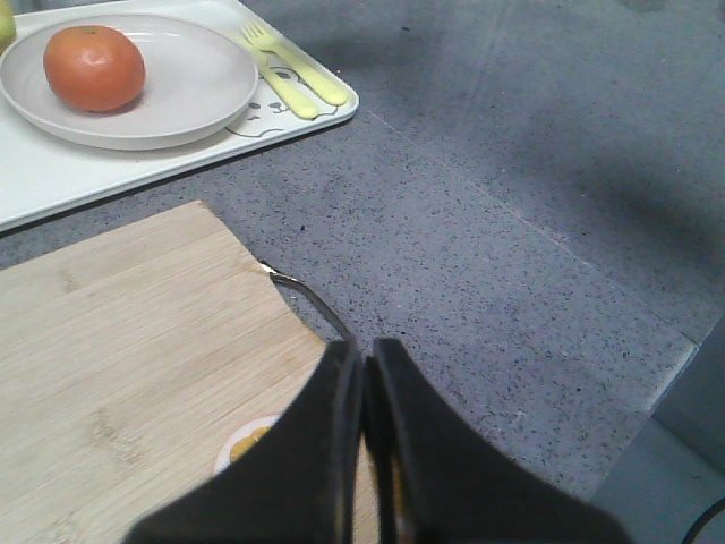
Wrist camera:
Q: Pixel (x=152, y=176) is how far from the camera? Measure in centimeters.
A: Approximately 39.7 centimeters.
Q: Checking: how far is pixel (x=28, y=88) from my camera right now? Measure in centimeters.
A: Approximately 45.8 centimeters.
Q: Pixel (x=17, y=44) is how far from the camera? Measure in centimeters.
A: Approximately 45.5 centimeters.
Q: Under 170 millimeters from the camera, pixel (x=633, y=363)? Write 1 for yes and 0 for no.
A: 0
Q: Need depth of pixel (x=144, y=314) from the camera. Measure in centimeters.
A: Approximately 31.2 centimeters.
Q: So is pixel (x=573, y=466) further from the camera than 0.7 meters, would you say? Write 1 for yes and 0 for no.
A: 0
